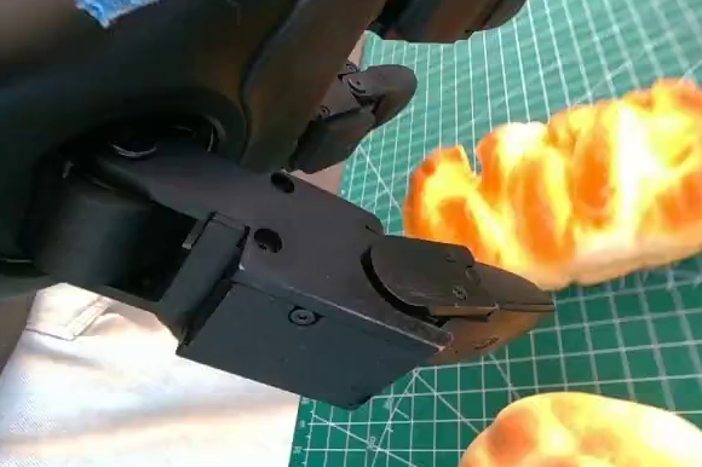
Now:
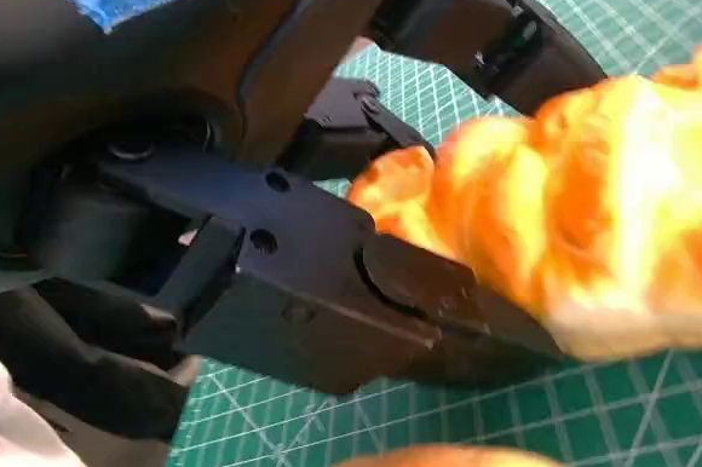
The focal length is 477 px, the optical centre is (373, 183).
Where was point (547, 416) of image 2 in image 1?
[657, 376]
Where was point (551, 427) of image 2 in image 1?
[660, 384]
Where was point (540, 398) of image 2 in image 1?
[650, 361]
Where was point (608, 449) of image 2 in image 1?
out of view
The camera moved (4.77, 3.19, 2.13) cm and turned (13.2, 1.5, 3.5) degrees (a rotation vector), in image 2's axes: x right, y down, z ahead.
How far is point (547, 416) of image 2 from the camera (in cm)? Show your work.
Same point in image 1: (657, 376)
Lens distortion: small
Corrected for the turn = (657, 376) rotated by (-13.2, -1.5, -3.5) degrees = (691, 494)
Parallax in x = 691 - 547 = 144 px
Pixels from centre = 691 - 373 = 318 px
Depth = (focal length * move right - pixels from centre * move ahead) / parallax = (477 * 4.77 - 318 * 2.13) / 144 = (2275.29 - 677.34) / 144 = 1597.95 / 144 = 11.1 cm
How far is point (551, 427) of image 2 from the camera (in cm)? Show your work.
Same point in image 1: (660, 384)
Lens distortion: small
Corrected for the turn = (660, 384) rotated by (-13.2, -1.5, -3.5) degrees = (696, 504)
Parallax in x = 696 - 551 = 145 px
Pixels from centre = 696 - 373 = 323 px
Depth = (focal length * move right - pixels from centre * move ahead) / parallax = (477 * 4.77 - 323 * 2.13) / 145 = (2275.29 - 687.99) / 145 = 1587.3 / 145 = 10.9 cm
